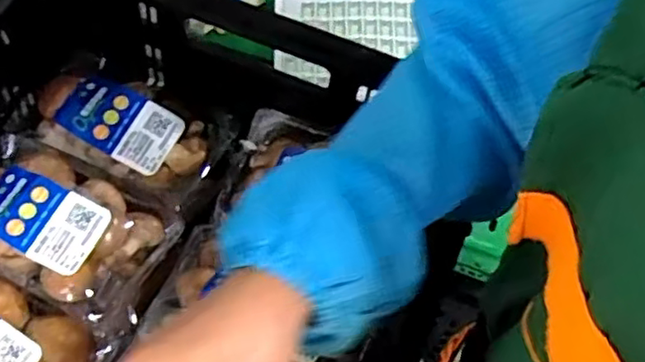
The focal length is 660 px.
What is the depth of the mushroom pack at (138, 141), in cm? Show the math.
Edge pixels: (36, 101), (202, 179)
Actual span ≈ 16.6 cm
Span in the image = sqrt((202 - 36)^2 + (179 - 101)^2) = 183 px
Distance = focal length * actual span / span in the image = 660 * 16.6 / 183 = 59.9 cm
